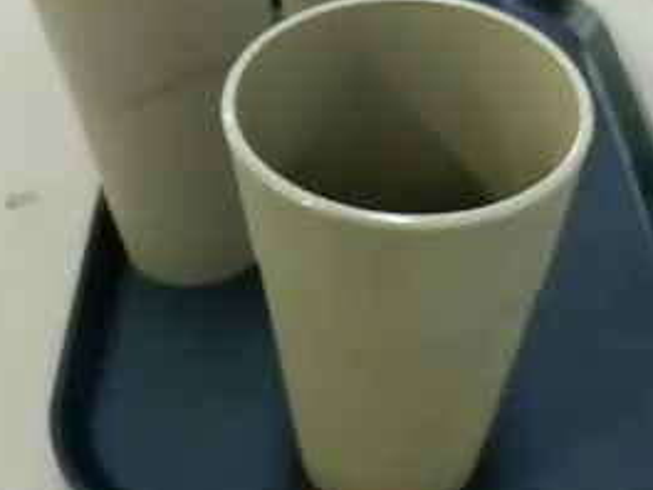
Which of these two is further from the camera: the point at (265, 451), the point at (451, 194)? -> point at (265, 451)
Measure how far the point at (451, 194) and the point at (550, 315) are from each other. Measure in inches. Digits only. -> 4.4
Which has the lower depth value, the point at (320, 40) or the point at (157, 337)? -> point at (320, 40)
